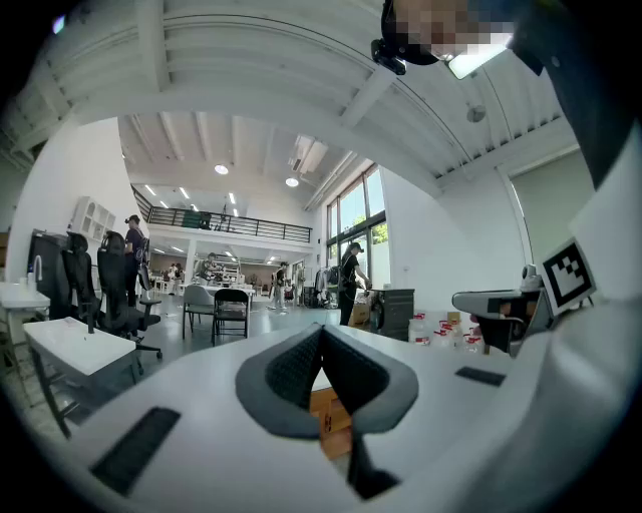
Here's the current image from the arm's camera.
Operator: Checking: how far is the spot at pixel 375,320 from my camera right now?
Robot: About 213.6 cm.
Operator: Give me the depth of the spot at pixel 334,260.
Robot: About 576.9 cm.
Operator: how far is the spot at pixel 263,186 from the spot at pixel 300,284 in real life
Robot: About 453.0 cm.
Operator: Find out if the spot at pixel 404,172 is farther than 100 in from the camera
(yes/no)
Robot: No.
